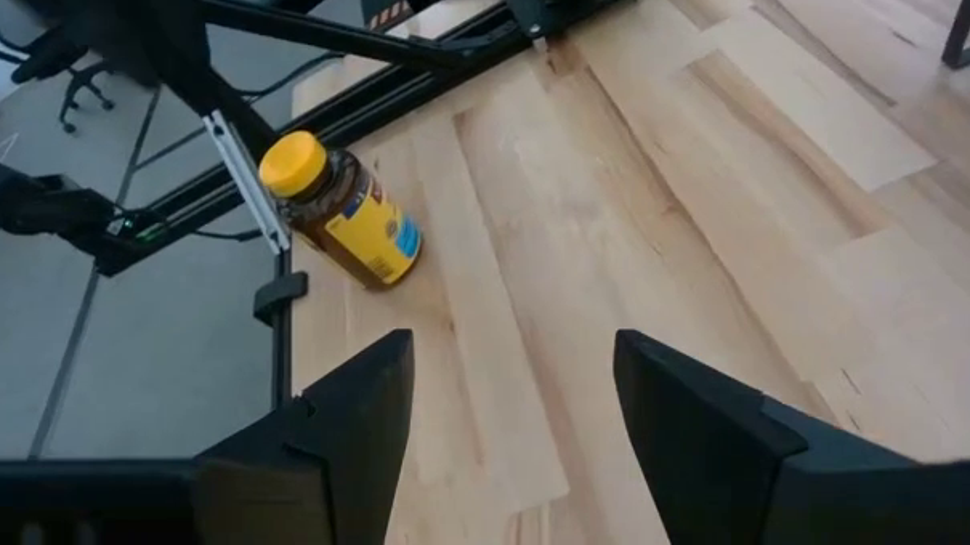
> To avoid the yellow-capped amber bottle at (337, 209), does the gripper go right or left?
right
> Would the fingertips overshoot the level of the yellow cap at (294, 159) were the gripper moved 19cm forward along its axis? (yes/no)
no
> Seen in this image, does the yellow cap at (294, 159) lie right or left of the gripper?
left
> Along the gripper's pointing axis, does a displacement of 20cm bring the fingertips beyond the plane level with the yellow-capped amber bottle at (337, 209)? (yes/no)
no
